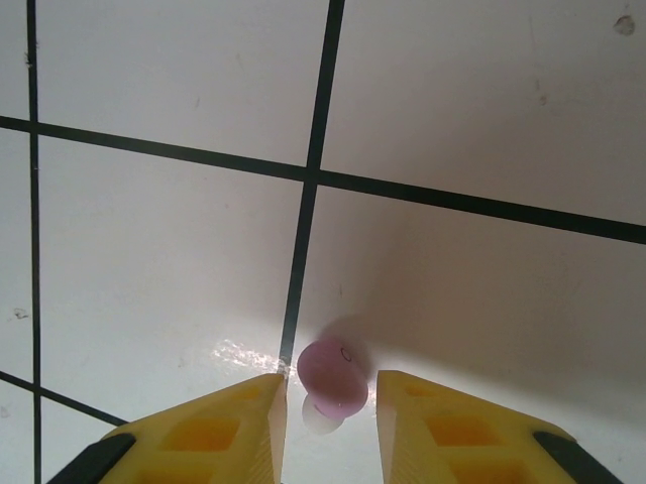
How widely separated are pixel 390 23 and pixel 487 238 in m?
0.057

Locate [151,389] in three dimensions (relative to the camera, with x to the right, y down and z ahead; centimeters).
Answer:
(-5.9, 5.0, 13.7)

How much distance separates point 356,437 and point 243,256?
0.206ft

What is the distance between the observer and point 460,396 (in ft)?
0.247

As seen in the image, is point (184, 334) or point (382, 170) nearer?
point (382, 170)

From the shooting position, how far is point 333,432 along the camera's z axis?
0.391ft

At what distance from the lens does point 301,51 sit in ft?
0.335

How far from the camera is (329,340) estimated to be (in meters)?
0.114

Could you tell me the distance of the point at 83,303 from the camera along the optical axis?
0.459ft

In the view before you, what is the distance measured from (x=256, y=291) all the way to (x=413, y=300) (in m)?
0.045

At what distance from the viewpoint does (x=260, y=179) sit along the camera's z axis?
4.39 inches

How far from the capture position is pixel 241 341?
0.123 meters

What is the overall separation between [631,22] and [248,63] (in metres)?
0.087

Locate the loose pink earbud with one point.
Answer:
(331,368)

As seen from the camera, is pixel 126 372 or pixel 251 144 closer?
pixel 251 144

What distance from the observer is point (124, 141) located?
12.3 centimetres

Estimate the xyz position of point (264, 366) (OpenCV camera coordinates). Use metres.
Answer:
(-0.018, 0.037, 0.122)
